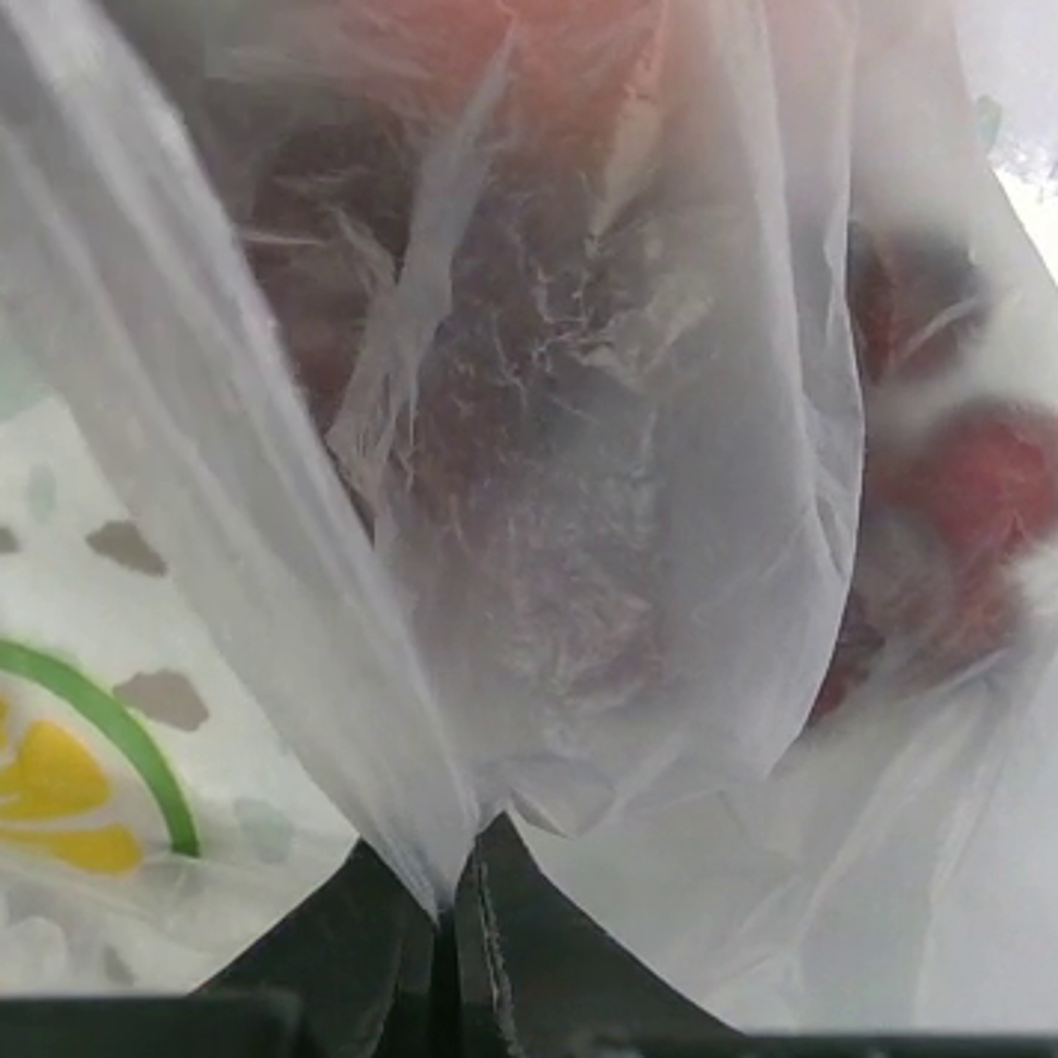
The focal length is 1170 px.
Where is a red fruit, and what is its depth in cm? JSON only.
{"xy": [1000, 476], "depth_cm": 18.0}
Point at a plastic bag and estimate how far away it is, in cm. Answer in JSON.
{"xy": [524, 179], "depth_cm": 19.3}
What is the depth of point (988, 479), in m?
0.181
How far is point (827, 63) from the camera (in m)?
0.171
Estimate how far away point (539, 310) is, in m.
0.196
